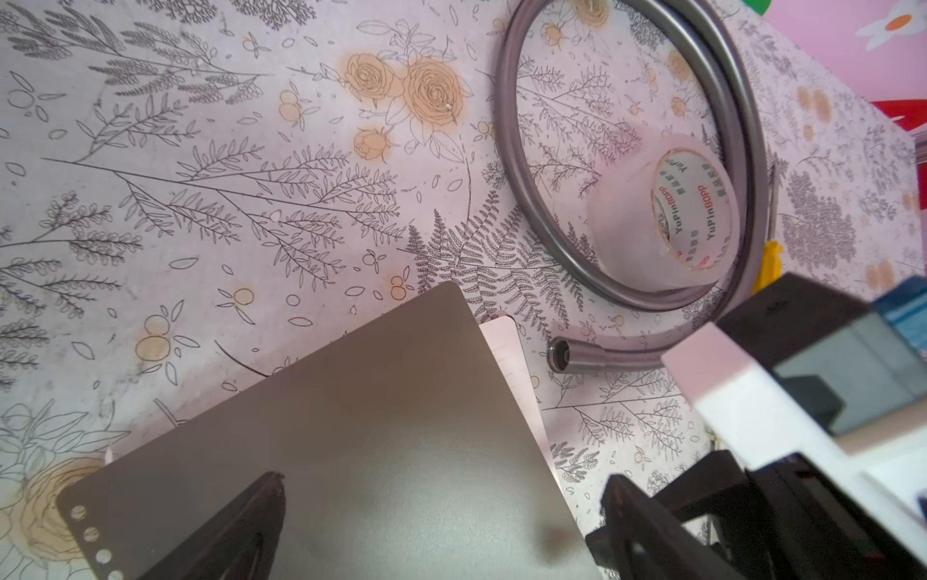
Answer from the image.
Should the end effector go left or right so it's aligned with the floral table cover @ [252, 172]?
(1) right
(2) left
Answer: 2
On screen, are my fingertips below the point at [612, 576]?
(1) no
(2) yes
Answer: 1
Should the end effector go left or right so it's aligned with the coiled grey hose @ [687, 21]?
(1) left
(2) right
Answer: 2
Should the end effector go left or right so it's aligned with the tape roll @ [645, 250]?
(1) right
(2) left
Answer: 1
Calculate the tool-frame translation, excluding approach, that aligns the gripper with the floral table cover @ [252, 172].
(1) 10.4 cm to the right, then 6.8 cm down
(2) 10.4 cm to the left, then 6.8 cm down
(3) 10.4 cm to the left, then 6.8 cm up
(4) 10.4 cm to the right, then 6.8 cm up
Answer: 3
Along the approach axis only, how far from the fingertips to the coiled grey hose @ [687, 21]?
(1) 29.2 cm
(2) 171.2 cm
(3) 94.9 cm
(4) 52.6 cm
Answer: 1
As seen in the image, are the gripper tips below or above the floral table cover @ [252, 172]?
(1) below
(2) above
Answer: 1
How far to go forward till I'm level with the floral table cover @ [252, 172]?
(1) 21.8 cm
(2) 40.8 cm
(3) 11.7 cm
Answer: 3
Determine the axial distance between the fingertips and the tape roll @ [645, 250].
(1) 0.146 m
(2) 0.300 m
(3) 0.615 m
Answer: 1
